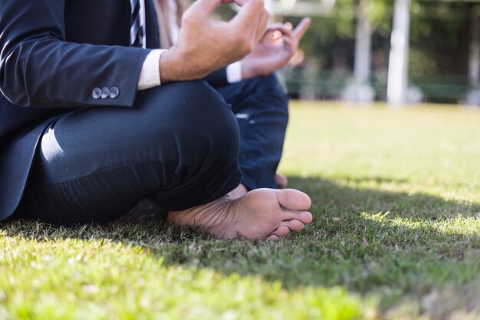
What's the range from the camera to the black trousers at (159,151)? By my estimate, the black trousers at (159,151) are 1.51 m from the camera.
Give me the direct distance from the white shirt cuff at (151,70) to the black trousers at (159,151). The 3D distance between the white shirt cuff at (151,70) and the black trousers at (159,151) comes to 0.14 m.
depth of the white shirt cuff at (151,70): The camera is separated from the white shirt cuff at (151,70) by 1.49 m.
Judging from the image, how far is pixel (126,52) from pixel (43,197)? The distance from pixel (126,52) to pixel (43,197) is 0.36 m.
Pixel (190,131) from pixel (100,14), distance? The distance from pixel (190,131) to pixel (100,14) is 0.38 m.
